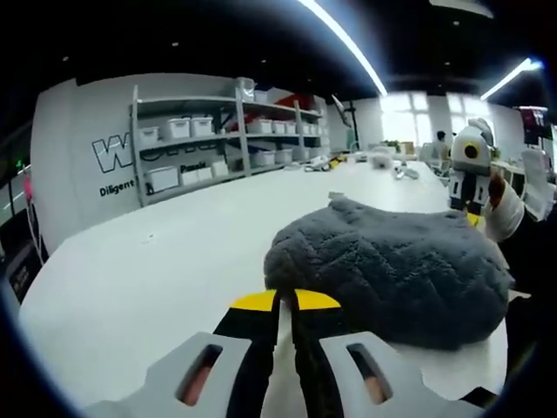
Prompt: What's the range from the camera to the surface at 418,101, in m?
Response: 3.544 m.

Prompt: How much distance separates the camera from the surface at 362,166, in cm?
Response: 114.0 cm.

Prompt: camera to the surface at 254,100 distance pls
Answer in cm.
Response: 271.4 cm.

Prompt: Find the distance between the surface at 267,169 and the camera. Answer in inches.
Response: 127.0 in.

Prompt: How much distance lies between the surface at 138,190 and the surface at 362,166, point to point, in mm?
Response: 2741 mm.

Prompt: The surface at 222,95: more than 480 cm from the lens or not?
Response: No.

